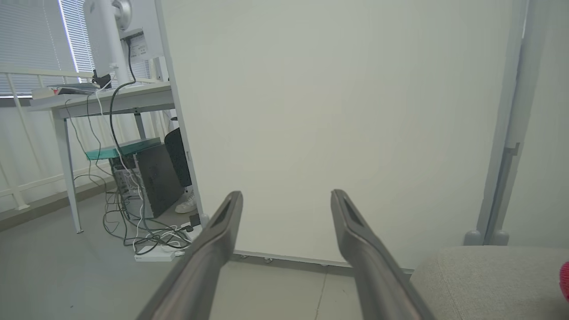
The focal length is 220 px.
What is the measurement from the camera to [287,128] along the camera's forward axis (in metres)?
0.67

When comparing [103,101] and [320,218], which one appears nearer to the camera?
[320,218]

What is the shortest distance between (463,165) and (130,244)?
144.5 cm

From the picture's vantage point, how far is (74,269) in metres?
0.95

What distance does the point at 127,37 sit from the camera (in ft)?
3.28

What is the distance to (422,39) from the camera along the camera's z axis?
20.35 inches

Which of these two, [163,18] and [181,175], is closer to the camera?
[163,18]

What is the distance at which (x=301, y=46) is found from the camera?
591 mm

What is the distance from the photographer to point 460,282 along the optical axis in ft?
1.06

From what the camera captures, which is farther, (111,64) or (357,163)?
(111,64)

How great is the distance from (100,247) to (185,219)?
17.02 inches

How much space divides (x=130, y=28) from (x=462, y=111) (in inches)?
53.37

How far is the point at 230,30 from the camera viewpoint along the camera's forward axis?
625 millimetres

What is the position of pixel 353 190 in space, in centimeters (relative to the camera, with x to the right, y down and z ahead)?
(21.9, 9.4, 67.2)

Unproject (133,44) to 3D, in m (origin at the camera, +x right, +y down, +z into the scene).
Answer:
(-0.703, -0.542, 0.995)

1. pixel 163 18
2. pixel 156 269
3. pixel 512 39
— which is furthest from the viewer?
pixel 156 269

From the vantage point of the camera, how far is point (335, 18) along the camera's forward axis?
0.55 m

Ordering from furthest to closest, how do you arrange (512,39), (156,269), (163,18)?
(156,269)
(163,18)
(512,39)

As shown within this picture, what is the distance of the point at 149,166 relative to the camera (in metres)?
1.35

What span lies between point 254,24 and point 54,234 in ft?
5.68

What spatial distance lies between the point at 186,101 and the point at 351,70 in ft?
1.77

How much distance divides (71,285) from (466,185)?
146.8cm

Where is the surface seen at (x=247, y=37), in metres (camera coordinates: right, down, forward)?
(-0.101, -0.351, 0.619)
